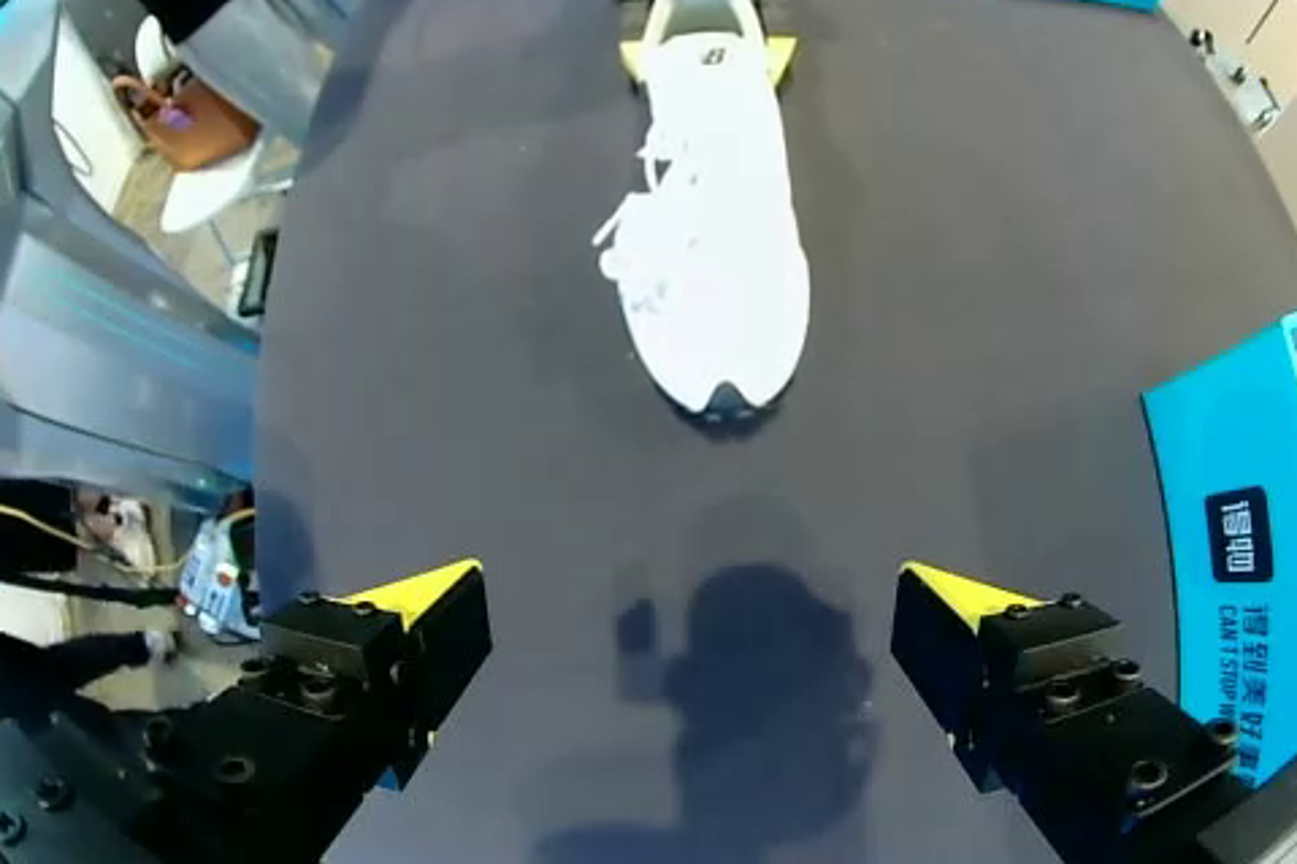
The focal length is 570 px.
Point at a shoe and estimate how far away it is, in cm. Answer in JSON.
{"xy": [699, 247], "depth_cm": 27.6}
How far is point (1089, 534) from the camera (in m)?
0.28
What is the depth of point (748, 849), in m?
0.25
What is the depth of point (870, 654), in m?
0.28
